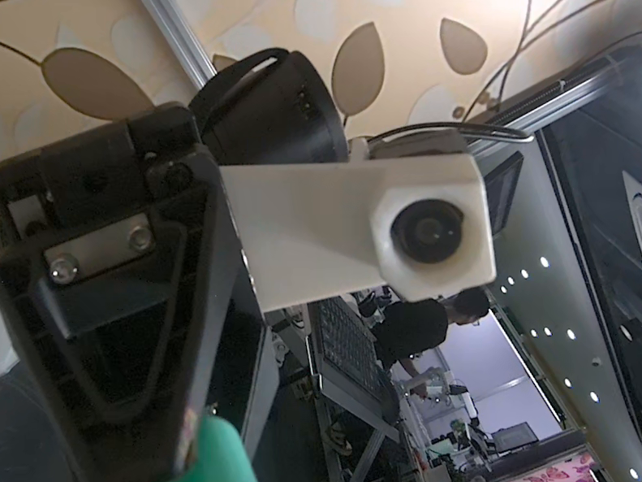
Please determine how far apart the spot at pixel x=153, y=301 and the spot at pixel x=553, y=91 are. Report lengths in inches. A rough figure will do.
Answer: 28in
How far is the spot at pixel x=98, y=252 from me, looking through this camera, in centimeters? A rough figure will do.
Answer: 15cm
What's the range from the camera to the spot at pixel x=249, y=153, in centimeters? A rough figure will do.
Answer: 25cm
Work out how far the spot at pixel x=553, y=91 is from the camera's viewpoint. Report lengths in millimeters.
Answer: 747mm
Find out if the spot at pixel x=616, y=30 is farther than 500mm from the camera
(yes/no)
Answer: yes
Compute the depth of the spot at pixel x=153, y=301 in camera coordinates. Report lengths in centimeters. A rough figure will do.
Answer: 15cm
